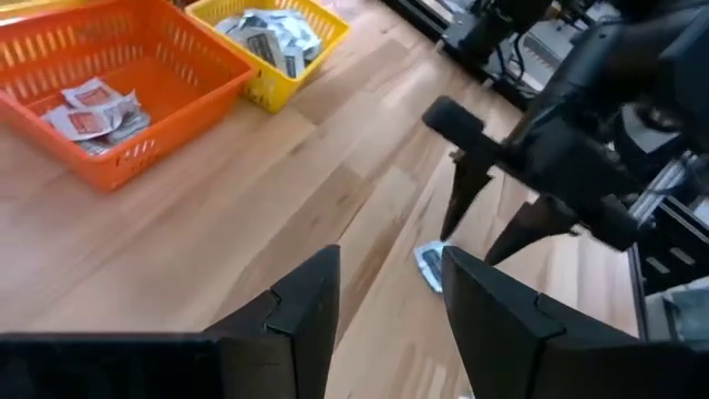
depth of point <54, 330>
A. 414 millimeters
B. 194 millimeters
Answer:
B. 194 millimeters
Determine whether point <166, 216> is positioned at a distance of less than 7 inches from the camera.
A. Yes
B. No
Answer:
B. No
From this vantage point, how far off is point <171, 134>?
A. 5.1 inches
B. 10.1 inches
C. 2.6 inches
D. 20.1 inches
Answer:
B. 10.1 inches
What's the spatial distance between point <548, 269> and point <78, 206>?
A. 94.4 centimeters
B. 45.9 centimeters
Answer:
B. 45.9 centimeters
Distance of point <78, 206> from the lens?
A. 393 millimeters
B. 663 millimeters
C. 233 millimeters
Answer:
C. 233 millimeters
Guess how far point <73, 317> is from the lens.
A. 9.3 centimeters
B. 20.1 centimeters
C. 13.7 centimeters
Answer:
B. 20.1 centimeters
